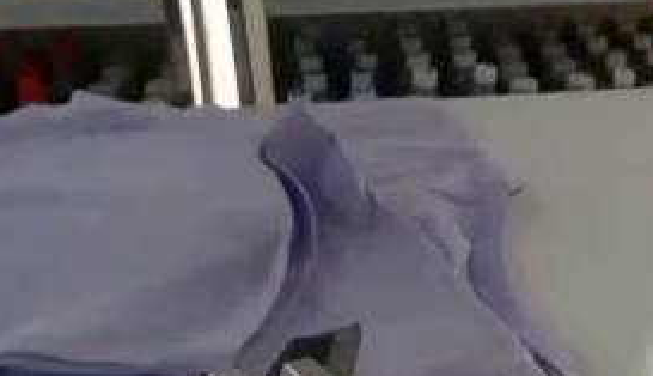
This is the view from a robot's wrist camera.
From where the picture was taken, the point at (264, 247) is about 36.3 cm away.
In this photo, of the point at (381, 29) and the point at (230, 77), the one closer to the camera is the point at (230, 77).
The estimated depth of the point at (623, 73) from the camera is 103.4 cm.
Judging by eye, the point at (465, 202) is 38.0 cm from the camera.
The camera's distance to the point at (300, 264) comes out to 34.7 cm.
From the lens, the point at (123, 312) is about 33.0 cm away.
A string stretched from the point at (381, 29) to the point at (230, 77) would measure 36.7 cm.
